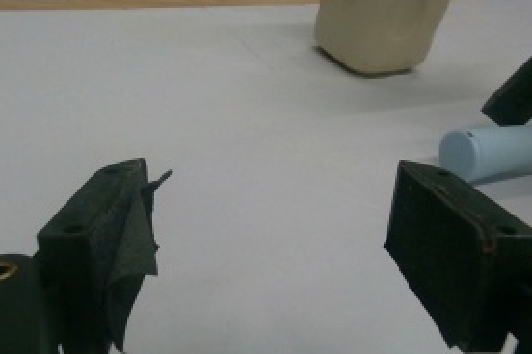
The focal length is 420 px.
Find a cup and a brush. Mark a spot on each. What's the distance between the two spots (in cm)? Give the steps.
Cup: pixel (382, 25), depth ≈ 31.0 cm
Brush: pixel (517, 145), depth ≈ 23.5 cm
Gap in the image plane ≈ 11.5 cm
Depth gap = 31.0 − 23.5 = 7.5 cm
Straight-line distance = √(gap in the image plane² + depth gap²) = √(11.5² + 7.5²) = 13.7 cm
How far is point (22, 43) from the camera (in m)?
0.321
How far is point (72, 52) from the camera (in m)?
0.318
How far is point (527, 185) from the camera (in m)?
0.255
